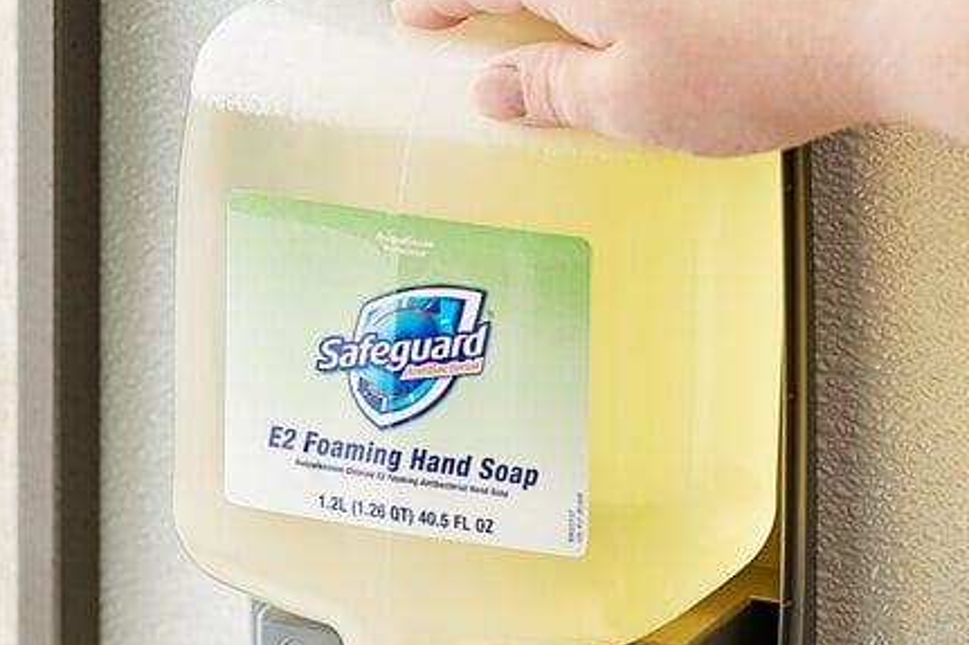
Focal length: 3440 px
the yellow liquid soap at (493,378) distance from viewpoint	0.755 metres
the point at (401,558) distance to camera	0.778 metres
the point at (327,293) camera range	0.770 metres
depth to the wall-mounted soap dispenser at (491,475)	0.760 metres
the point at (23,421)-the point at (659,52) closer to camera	the point at (659,52)
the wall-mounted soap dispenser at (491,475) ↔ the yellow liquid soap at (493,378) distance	0.022 metres
